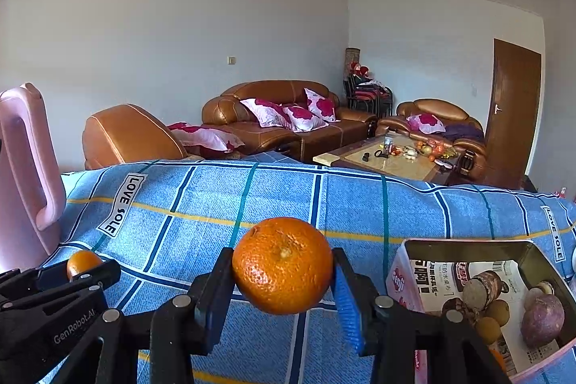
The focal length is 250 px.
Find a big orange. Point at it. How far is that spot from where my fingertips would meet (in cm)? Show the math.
Where the fingertips would meet: at (282, 257), depth ≈ 12.9 cm
Big orange: at (282, 263), depth ≈ 9.3 cm
Ahead = object depth − fingertip depth = 9.3 − 12.9 = -3.6 cm
Right of the fingertips ≈ 0.0 cm
Down from the fingertips ≈ -0.8 cm
Straight-line distance = √(ahead² + right² + down²) = √((-3.6)² + 0.0² + (-0.8)²) = 3.7 cm
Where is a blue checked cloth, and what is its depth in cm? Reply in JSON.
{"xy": [287, 374], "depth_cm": 13.2}
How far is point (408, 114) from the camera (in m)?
3.14
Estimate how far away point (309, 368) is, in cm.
13.6
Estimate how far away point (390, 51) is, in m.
3.38
